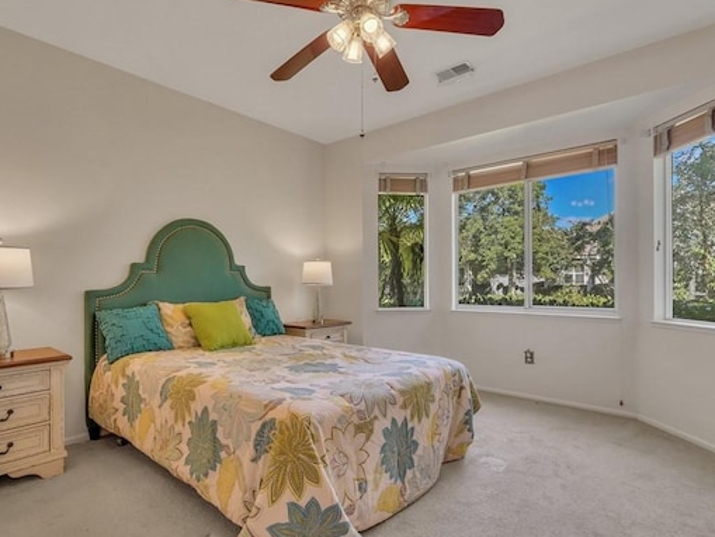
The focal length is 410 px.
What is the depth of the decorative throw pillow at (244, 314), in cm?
359.0
